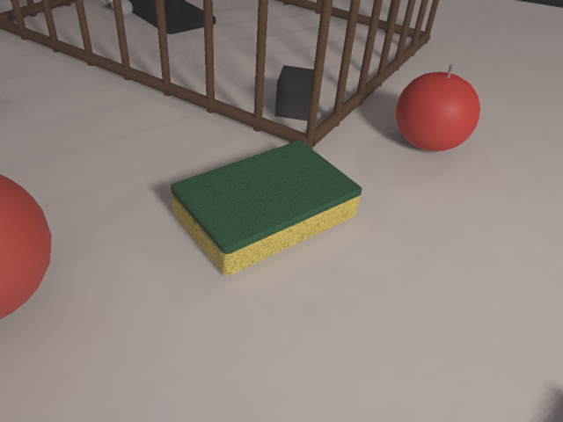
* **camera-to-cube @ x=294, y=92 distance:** 0.412 m
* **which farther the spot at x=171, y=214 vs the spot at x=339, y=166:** the spot at x=339, y=166
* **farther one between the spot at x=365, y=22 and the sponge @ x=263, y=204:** the spot at x=365, y=22
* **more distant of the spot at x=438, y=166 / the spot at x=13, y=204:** the spot at x=438, y=166
